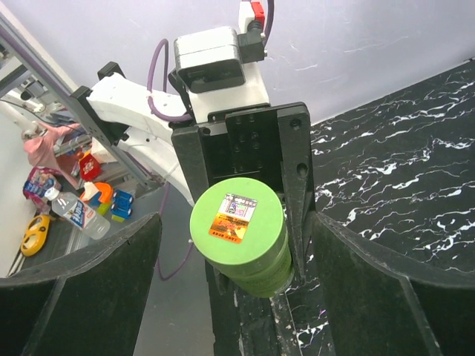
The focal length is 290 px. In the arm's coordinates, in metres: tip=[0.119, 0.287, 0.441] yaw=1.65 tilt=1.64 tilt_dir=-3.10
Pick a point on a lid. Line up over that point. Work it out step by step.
Lid: pixel (246, 198)
Where the gripper would land: (234, 219)
Offset right in the image: about 0.007 m
Offset up in the image: about 0.011 m
Image right, in the arm's axes = (cos(yaw), sin(yaw)) = (cos(1.65), sin(1.65)) = (-0.079, 0.997)
Image up, in the arm's axes = (-sin(yaw), cos(yaw)) = (-0.997, -0.079)
Move = offset right * image right + offset up * image up = 0.007 * (-0.079, 0.997) + 0.011 * (-0.997, -0.079) = (-0.012, 0.006) m
Goal = tip + move = (0.119, 0.287) + (-0.012, 0.006) = (0.107, 0.293) m
Length of the move = sqrt((-0.012)^2 + 0.006^2) = 0.013 m
Lined up already (within 0.02 m)? 0.013 < 0.02, so yes
